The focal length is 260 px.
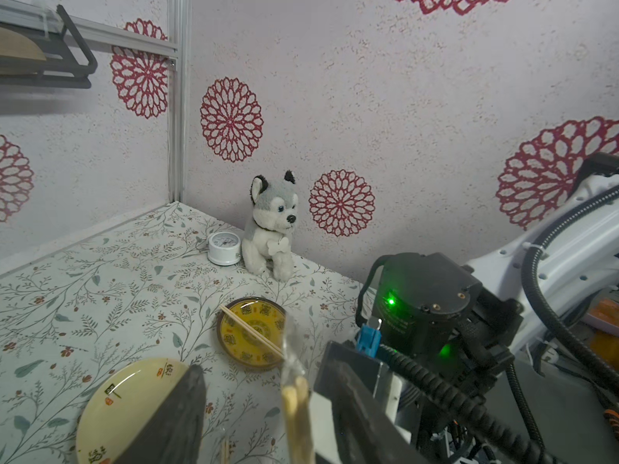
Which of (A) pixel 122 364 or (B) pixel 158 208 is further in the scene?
(B) pixel 158 208

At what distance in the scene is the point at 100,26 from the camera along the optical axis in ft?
1.59

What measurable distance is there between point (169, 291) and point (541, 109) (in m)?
0.79

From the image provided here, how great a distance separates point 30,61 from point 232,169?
49.3 centimetres

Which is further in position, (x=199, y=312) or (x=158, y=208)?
(x=158, y=208)

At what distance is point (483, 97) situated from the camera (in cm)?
55.0

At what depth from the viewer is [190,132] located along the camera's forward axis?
2.631 ft

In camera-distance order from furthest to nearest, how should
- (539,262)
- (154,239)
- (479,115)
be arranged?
(154,239), (479,115), (539,262)

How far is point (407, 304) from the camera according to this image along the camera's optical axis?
188mm

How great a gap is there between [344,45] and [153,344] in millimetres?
683

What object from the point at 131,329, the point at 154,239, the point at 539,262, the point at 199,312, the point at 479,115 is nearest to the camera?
the point at 539,262

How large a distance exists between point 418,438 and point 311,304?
0.55 meters

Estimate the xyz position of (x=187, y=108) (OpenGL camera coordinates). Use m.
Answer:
(-0.390, 0.366, -0.775)

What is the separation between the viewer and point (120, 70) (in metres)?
0.57

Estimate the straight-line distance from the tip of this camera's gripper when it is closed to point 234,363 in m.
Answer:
0.39

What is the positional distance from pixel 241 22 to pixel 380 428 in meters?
0.81

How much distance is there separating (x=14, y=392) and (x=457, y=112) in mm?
856

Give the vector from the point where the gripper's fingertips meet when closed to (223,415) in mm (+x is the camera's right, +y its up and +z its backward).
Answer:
(-112, -197, -266)

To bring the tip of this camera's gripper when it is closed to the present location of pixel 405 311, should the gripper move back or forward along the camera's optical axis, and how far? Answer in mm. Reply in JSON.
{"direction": "forward", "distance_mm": 94}

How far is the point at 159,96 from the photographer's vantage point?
2.293 ft

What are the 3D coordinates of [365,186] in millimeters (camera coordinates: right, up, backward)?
(135, 108, -678)

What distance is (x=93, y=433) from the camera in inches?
11.31

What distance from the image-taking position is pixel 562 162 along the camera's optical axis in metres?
0.56

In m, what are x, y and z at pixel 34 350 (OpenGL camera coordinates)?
(-0.419, -0.171, -0.345)

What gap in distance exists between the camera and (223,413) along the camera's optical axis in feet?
1.19

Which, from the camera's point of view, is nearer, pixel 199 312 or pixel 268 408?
pixel 268 408

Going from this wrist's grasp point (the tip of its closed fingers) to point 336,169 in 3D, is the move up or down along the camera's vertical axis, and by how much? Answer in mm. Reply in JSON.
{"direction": "up", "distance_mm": 202}
